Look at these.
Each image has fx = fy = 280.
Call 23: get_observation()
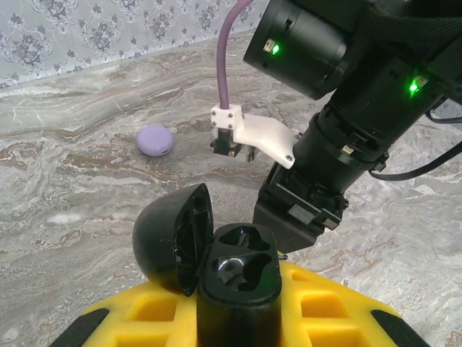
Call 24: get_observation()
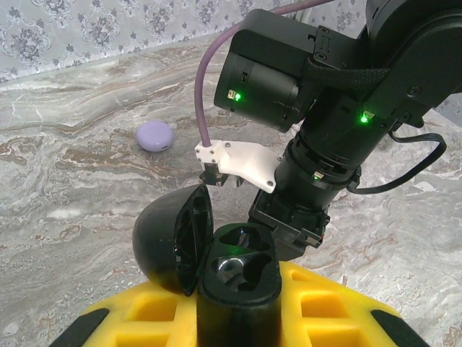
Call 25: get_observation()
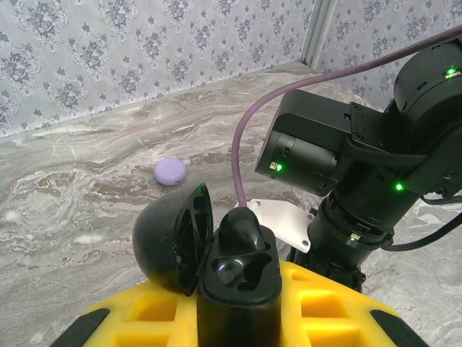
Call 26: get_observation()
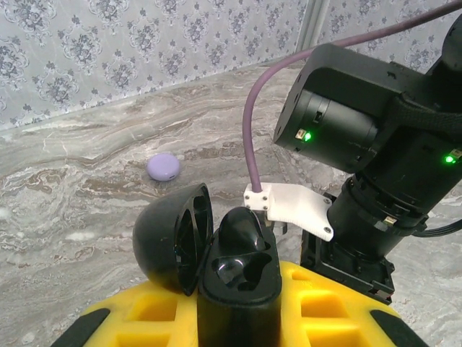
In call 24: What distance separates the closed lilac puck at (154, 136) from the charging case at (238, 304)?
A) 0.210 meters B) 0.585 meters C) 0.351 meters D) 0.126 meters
C)

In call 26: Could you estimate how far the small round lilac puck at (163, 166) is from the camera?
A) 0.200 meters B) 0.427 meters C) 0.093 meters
B)

